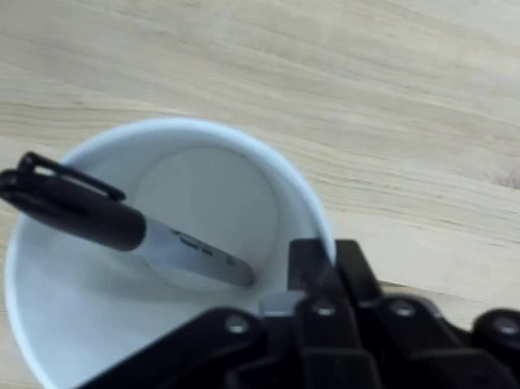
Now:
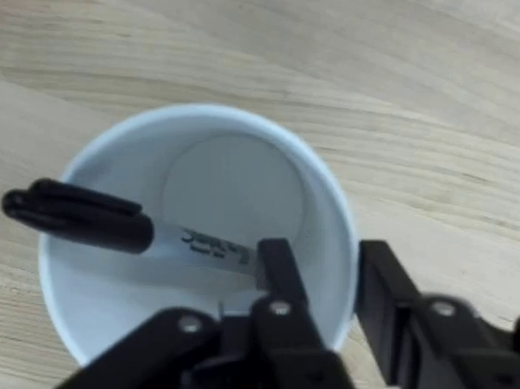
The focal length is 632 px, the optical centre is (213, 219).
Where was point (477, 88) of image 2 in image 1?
[212, 88]
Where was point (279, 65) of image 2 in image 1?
[73, 85]
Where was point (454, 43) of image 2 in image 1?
[191, 59]
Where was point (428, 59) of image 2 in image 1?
[175, 72]
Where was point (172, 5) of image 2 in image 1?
out of view
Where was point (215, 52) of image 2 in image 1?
[28, 80]
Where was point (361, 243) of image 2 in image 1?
moved
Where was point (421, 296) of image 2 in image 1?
on the gripper
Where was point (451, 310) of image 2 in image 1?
on the gripper
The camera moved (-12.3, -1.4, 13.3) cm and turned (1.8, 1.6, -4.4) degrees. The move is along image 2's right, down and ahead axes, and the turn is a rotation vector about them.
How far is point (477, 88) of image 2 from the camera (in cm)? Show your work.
Match in image 1: (212, 88)
Lens distortion: small
Without the rotation = (212, 88) rotated by (-1.8, -1.6, 4.4) degrees = (204, 108)
Shift in x = 204 - 477 = -273 px
Pixels from centre = 204 - 213 = -9 px
Depth = (focal length * move right - pixels from centre * move ahead) / shift = (632 * (-12.3) - (-9) * 13.3) / (-273) = (-7773.6 - (-119.7)) / (-273) = -7653.9 / (-273) = 28.0 cm
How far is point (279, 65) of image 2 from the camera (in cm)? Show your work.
Match in image 1: (73, 85)
Lens distortion: small
Without the rotation = (73, 85) rotated by (-1.8, -1.6, 4.4) degrees = (65, 94)
Shift in x = 65 - 279 = -214 px
Pixels from centre = 65 - 213 = -148 px
Depth = (focal length * move right - pixels from centre * move ahead) / shift = (632 * (-12.3) - (-148) * 13.3) / (-214) = (-7773.6 - (-1968.4)) / (-214) = -5805.2 / (-214) = 27.1 cm
